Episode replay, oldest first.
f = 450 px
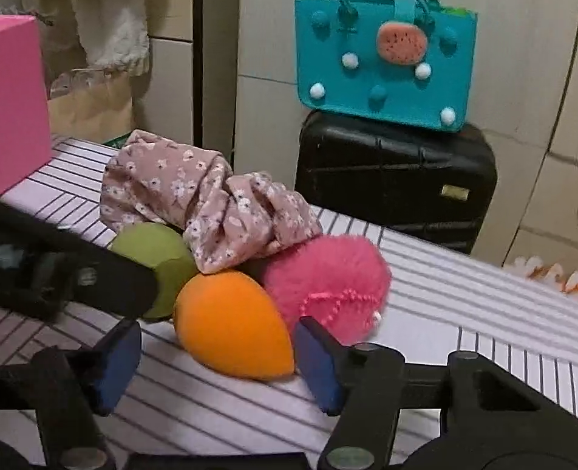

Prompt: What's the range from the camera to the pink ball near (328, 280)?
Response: 18.0 cm.

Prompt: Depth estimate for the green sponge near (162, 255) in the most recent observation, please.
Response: 18.0 cm.

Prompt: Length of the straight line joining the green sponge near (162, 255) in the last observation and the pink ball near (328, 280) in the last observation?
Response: 6.8 cm.

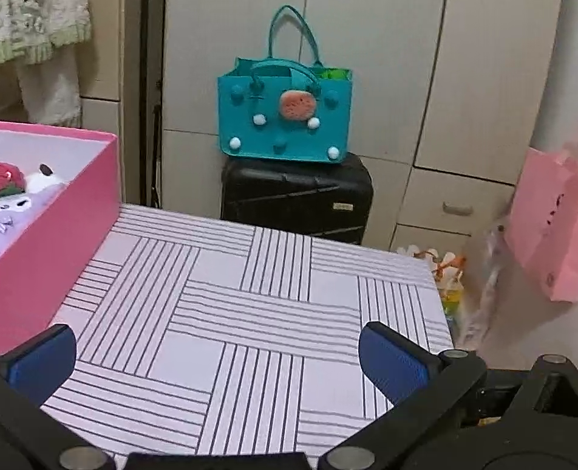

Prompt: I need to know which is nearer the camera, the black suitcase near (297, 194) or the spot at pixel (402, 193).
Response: The black suitcase near (297, 194).

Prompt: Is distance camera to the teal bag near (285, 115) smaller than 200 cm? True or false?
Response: True.

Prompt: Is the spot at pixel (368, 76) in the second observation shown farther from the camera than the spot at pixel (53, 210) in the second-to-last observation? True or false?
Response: True.

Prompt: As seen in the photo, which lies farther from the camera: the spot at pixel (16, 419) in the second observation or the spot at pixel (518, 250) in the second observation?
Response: The spot at pixel (518, 250) in the second observation.

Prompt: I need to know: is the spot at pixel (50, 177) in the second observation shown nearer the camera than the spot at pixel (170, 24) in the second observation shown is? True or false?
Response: True.

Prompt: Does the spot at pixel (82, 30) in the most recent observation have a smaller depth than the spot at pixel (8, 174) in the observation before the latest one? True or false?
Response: False.

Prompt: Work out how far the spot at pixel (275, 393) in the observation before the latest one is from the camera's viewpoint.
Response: 17.3 cm.

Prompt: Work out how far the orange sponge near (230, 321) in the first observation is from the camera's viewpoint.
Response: 16.2 cm.

